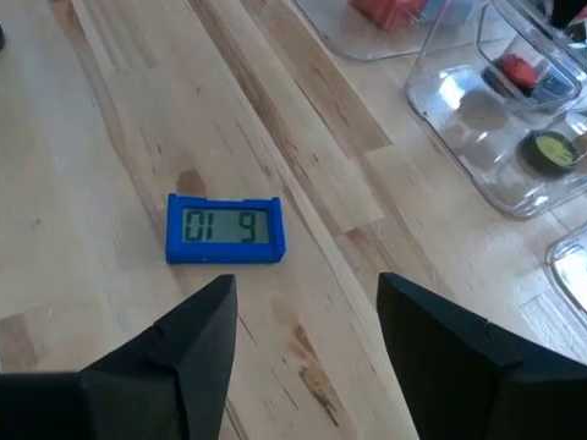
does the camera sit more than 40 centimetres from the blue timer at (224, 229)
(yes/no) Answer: No
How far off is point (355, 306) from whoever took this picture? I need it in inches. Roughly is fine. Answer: Its depth is about 9 inches.
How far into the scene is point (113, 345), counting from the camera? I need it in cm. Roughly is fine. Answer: Roughly 18 centimetres.
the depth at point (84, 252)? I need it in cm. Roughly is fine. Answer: About 20 centimetres.
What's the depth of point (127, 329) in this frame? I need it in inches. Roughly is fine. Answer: Looks like 7 inches.
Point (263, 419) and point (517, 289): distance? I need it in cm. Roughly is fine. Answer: Looks like 18 centimetres.
